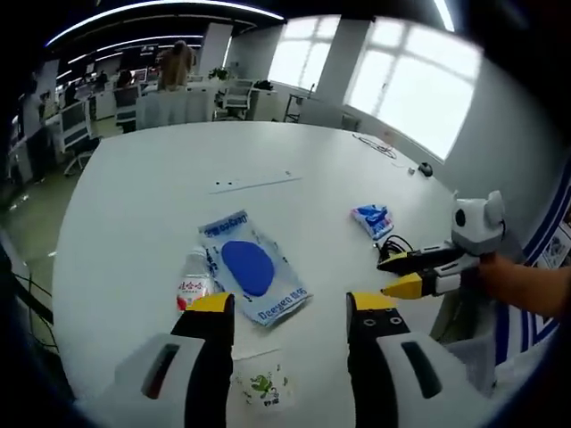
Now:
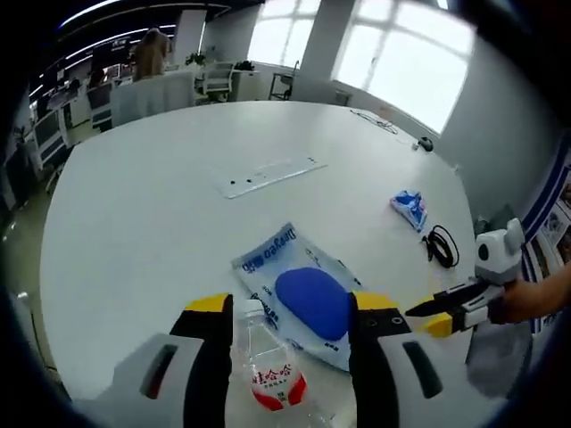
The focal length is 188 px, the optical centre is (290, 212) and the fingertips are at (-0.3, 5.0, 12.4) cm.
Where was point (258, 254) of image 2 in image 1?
[215, 226]
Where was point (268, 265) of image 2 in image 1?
[222, 235]
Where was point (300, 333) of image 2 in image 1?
[229, 283]
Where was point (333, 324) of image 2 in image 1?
[254, 282]
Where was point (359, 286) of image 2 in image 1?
[286, 264]
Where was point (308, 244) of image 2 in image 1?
[255, 228]
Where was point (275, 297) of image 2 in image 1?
[220, 256]
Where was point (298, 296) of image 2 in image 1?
[235, 258]
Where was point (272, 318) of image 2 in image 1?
[213, 267]
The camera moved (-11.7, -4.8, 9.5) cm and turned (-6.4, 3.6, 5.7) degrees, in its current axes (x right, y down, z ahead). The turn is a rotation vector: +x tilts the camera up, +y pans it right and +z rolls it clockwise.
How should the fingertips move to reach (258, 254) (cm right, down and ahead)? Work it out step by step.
Same point in image 1: (215, 226)
Lens distortion: too large to triangulate
Depth by eye: about 22.8 cm
Right of the camera: about -4.1 cm
Down from the camera: about 5.3 cm
From the fingertips = (right, down, depth) - fingertips = (-4.1, 5.3, 22.8) - (-0.3, 5.0, 12.4) = (-3.8, 0.3, 10.4) cm
Between the fingers? no
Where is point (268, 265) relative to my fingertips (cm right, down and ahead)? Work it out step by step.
Same point in image 1: (222, 235)
Lens distortion: too large to triangulate
Depth by eye: about 23.3 cm
Right of the camera: about -2.9 cm
Down from the camera: about 6.8 cm
From the fingertips = (right, down, depth) - fingertips = (-2.9, 6.8, 23.3) - (-0.3, 5.0, 12.4) = (-2.6, 1.8, 10.9) cm
Between the fingers? no
